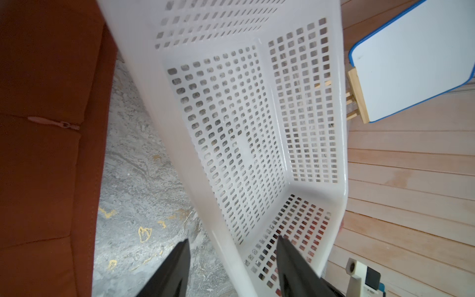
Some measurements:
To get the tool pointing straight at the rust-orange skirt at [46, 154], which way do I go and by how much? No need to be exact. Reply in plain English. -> Jog 13 centimeters left and 3 centimeters up.
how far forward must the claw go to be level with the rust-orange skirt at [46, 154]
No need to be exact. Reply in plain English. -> 4 centimeters from the fingertips.
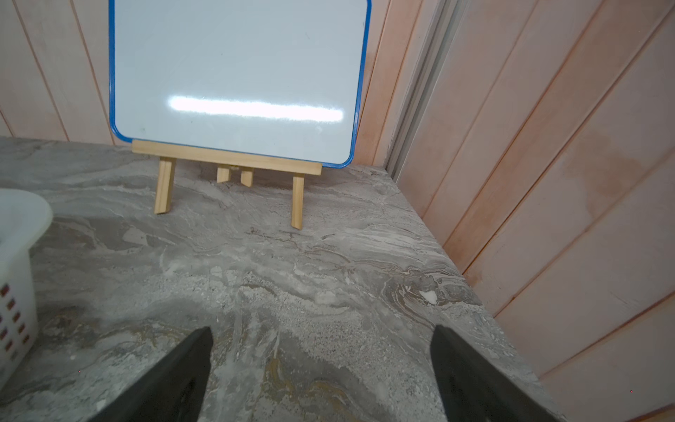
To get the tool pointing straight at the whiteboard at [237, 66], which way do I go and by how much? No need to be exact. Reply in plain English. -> Jog 11 centimeters left and 10 centimeters up.
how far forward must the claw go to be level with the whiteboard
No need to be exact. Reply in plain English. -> 26 centimeters from the fingertips.
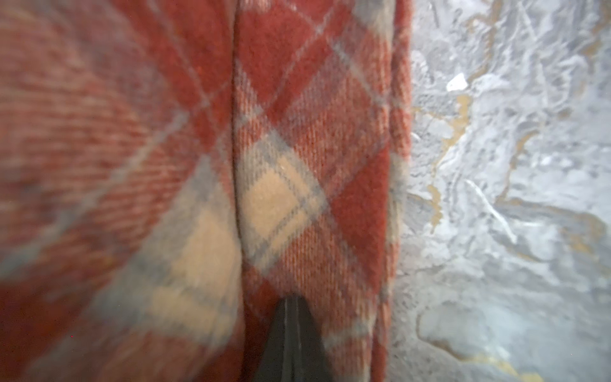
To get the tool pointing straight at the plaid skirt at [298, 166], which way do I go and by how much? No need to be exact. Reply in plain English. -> Jog 0 centimeters right and 6 centimeters up.
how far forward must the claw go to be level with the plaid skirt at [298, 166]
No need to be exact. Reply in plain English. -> 2 centimeters from the fingertips.
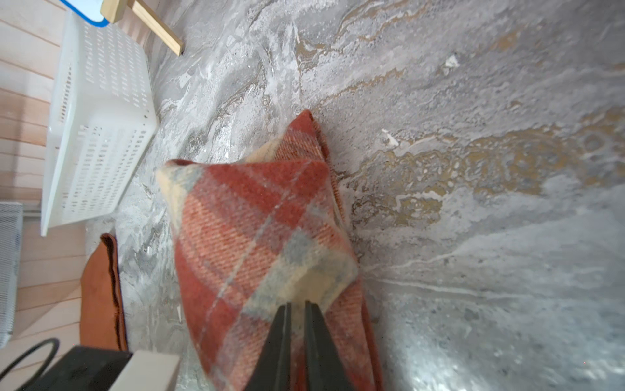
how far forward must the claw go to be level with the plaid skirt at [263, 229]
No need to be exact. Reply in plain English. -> 3 centimeters from the fingertips.
